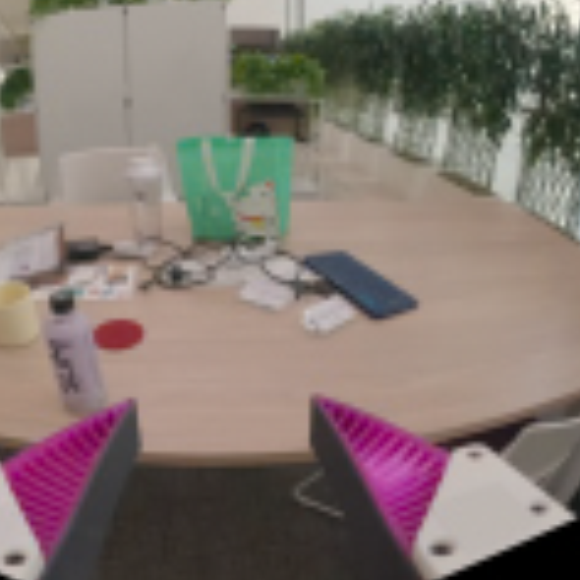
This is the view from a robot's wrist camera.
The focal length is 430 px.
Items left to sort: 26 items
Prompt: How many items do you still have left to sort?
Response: You have 26 items left to sort.

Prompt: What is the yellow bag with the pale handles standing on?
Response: The bag with pale handles is green, not yellow, and it stands on the table.

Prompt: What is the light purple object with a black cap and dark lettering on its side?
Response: A bottle

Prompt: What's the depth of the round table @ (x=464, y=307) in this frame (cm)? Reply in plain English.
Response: The z-distance from the camera to the round table @ (x=464, y=307) is 84.5 cm.

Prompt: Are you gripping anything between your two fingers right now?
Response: No, there is nothing held between your fingers.

